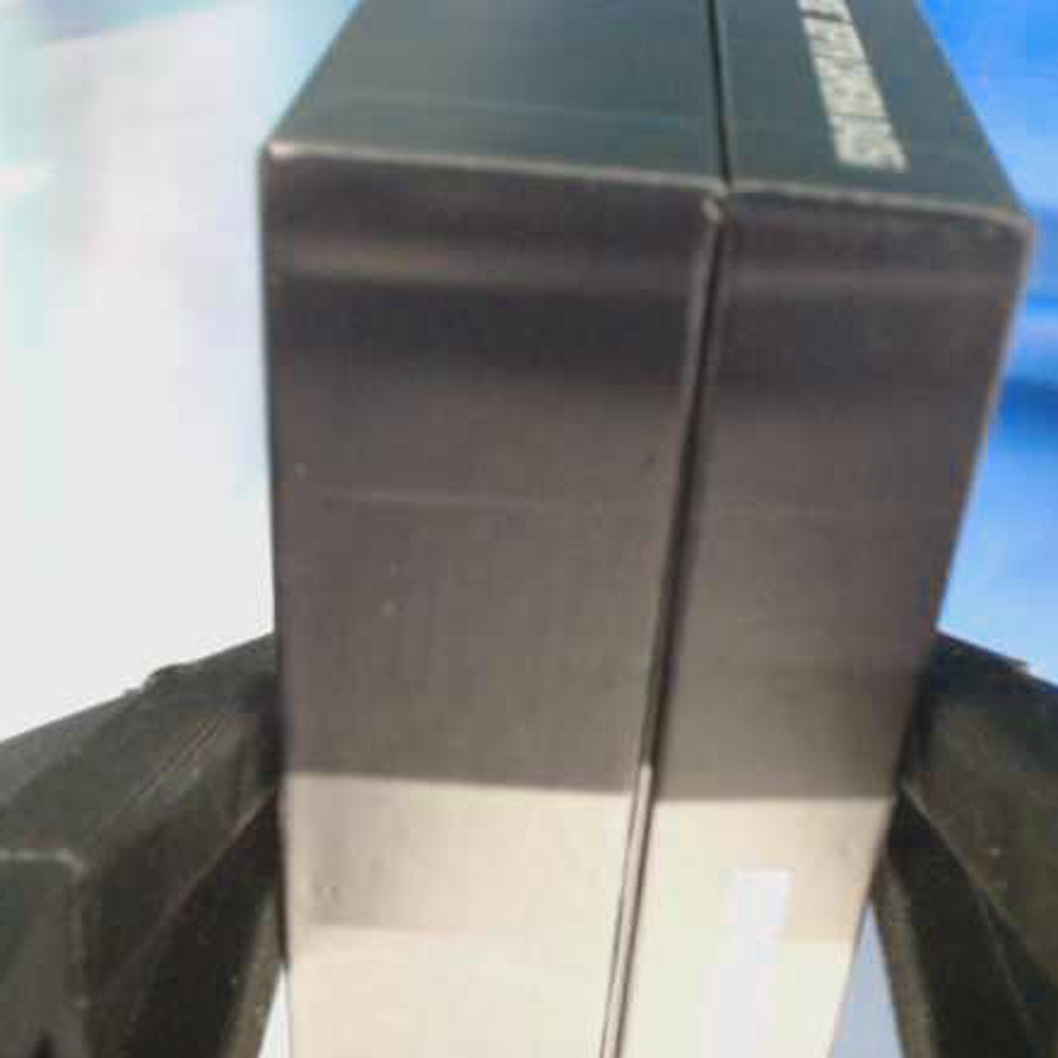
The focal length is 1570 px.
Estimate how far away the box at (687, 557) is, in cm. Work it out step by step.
Physical span: about 4.8 cm
Edge pixels: (273, 557), (950, 557)
Apparent span = 950 - 273 = 677 px
Depth = focal length * physical span / apparent span = 1570 * 4.8 / 677 = 11.1 cm
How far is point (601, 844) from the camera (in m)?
0.127
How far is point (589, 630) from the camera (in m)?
0.113
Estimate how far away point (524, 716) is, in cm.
11.8
